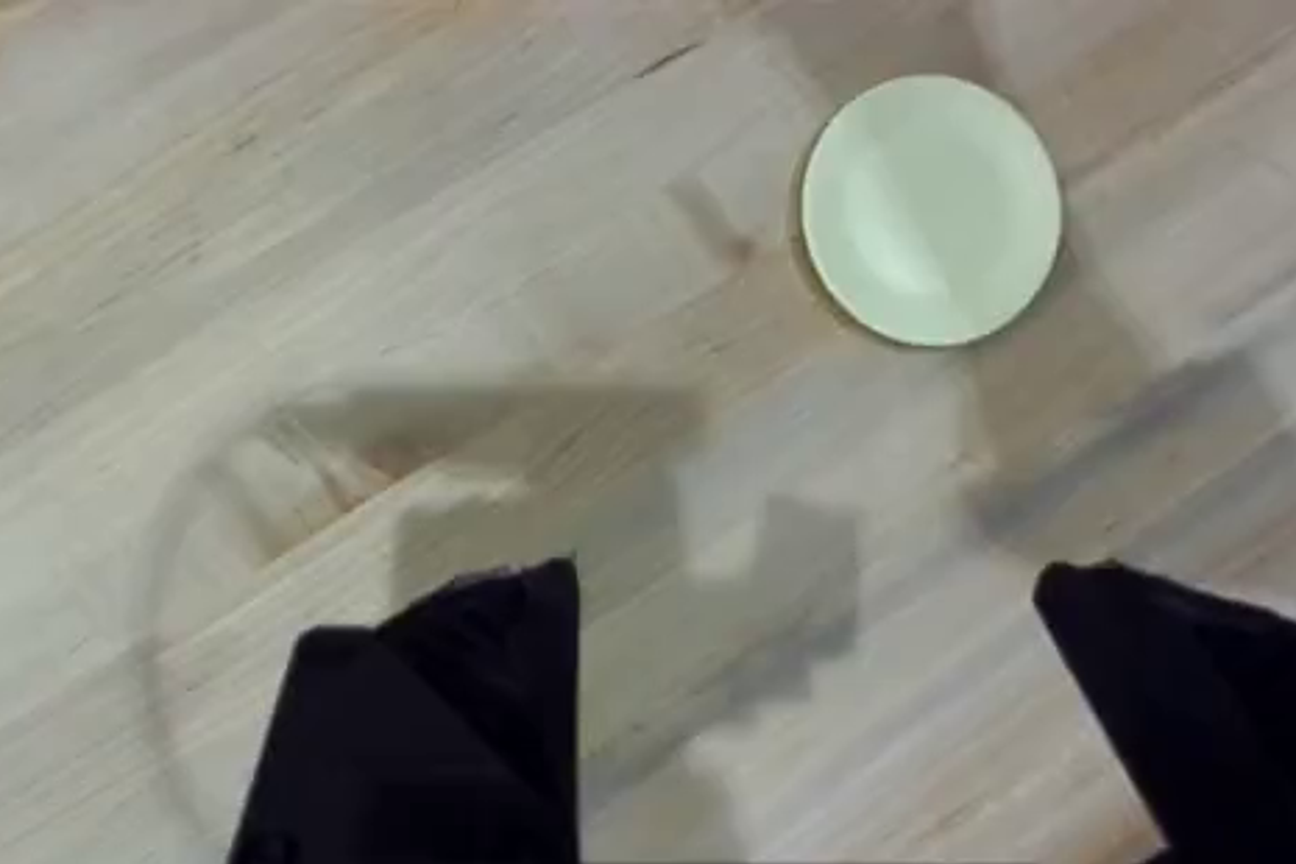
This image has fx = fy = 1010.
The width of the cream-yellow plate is 5 inches.
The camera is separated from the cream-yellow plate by 17 inches.
